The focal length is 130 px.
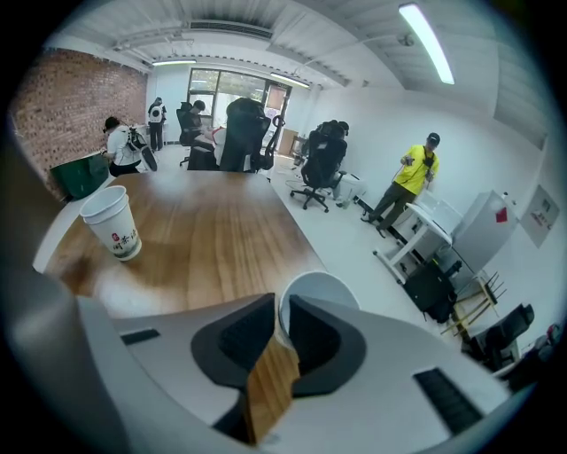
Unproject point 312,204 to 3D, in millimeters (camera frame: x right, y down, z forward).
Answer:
(505, -356, 2174)

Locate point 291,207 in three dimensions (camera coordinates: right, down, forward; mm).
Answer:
(135, -275, 1938)

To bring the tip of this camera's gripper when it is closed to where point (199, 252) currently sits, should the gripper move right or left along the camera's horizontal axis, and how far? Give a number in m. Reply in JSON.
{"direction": "left", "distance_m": 0.130}

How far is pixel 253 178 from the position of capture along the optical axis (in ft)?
1.60

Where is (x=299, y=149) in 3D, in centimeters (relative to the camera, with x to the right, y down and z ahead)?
(64.3, -285.3, 459.2)

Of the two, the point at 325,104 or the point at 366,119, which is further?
the point at 325,104

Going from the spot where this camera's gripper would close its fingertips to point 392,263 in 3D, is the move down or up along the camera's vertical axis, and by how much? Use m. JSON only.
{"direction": "down", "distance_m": 0.411}

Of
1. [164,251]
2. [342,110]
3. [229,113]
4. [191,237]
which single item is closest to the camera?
[164,251]

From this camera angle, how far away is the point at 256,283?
0.625 feet

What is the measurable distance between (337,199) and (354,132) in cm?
195.6

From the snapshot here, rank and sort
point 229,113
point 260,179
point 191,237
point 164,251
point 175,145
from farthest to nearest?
point 175,145, point 229,113, point 260,179, point 191,237, point 164,251

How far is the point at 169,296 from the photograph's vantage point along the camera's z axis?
0.448 ft

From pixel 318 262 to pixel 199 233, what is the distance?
0.768 feet

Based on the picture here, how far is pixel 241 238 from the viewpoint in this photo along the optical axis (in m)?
0.25

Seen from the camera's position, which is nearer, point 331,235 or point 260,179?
point 260,179

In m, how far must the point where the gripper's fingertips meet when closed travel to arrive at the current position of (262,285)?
0.09

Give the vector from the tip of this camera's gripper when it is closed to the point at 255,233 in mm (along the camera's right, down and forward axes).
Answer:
(-46, -37, 163)

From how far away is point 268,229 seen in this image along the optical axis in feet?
0.95

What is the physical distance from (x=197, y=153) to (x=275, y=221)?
139.6cm

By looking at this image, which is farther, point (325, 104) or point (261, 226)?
point (325, 104)

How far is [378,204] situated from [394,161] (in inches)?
40.60

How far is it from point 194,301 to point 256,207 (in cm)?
24.9

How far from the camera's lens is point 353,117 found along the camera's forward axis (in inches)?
104.20

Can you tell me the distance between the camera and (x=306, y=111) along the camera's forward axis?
4.02 metres

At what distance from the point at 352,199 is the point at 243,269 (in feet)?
10.54

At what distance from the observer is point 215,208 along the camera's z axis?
0.30 metres

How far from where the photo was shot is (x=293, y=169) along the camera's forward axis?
3.47 meters
